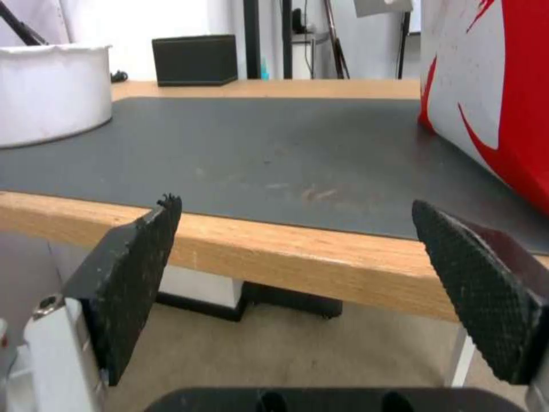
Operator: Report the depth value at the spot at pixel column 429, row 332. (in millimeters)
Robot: 1169 mm.
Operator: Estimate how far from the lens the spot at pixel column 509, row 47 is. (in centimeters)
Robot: It's roughly 17.5 cm from the lens.
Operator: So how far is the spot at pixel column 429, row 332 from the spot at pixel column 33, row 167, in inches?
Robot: Looks like 52.4 in.
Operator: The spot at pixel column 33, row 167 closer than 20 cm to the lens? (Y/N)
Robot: N
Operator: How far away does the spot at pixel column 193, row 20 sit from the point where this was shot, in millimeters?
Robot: Maybe 843 mm.
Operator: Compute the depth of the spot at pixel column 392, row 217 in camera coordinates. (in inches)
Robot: The depth is 8.1 in.
